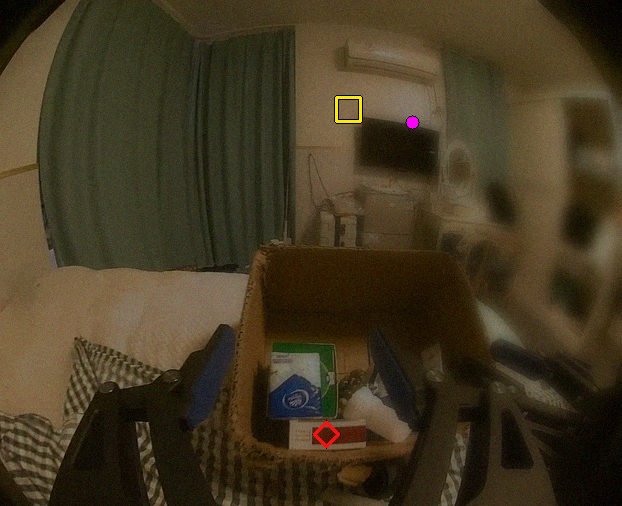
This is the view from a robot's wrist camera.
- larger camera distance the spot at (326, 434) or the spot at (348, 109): the spot at (348, 109)
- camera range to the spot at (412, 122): 166.9 cm
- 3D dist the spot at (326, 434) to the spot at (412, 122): 226.6 cm
